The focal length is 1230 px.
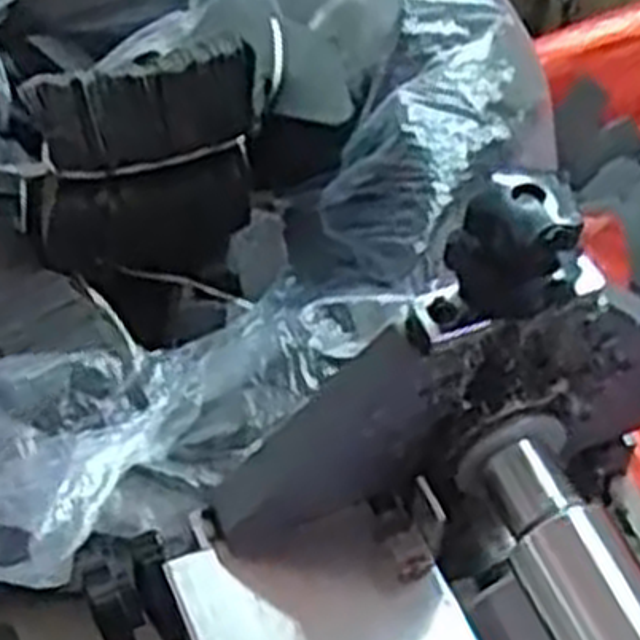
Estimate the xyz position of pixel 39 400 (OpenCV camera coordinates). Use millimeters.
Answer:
(-117, 34, 509)

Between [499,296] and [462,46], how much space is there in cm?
21.2

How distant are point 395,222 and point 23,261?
16.9cm

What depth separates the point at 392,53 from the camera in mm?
609

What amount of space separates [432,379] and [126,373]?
0.486 ft

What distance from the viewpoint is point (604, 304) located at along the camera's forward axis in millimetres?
459

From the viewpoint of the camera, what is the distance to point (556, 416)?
48.5cm

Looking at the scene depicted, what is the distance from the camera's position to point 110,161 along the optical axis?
560 mm

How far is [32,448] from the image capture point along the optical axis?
1.681 ft

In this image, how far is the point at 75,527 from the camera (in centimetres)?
47.0

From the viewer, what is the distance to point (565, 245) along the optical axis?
414 millimetres

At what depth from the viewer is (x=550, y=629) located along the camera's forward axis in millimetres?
463

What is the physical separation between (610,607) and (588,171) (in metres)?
0.414

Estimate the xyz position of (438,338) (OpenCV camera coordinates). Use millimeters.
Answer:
(42, 7, 440)

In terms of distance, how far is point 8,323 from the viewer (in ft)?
1.787

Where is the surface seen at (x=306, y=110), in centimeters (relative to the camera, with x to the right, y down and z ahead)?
(-0.7, -10.3, 63.2)

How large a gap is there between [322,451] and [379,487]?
0.037 m

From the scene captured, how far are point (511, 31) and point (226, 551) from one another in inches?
11.50
